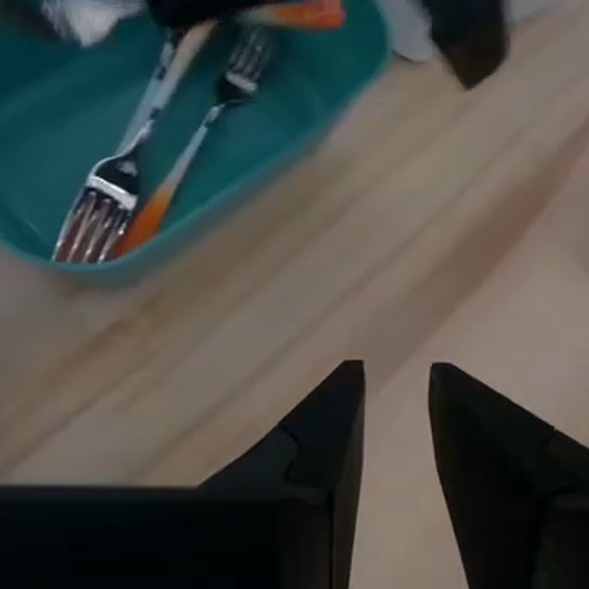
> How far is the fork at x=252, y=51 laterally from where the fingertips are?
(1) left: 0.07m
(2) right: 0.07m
1
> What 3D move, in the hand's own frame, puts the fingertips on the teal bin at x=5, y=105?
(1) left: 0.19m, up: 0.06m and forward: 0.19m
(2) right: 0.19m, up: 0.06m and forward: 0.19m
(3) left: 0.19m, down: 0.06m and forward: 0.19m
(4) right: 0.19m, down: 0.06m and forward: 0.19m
1
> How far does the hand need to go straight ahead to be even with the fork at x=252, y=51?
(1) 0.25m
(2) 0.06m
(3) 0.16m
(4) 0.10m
1
